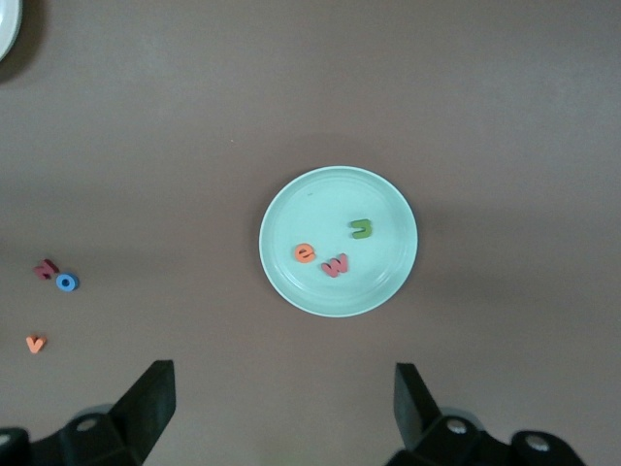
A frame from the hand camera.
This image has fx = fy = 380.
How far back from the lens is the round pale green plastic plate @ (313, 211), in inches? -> 18.9 inches
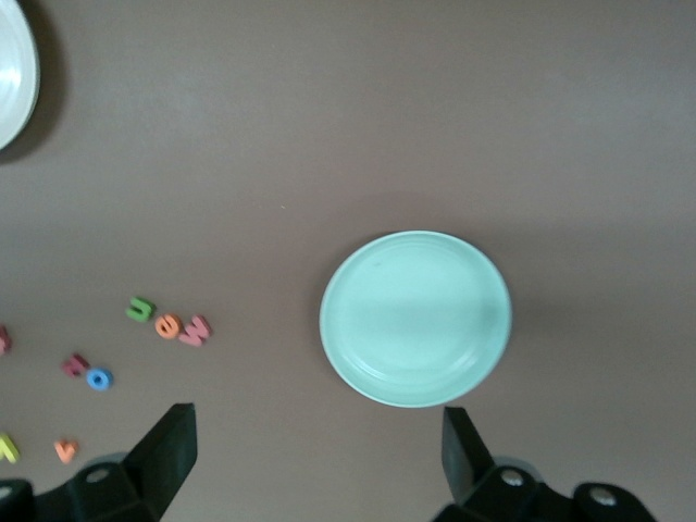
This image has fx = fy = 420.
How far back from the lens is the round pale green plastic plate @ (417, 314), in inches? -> 18.2 inches
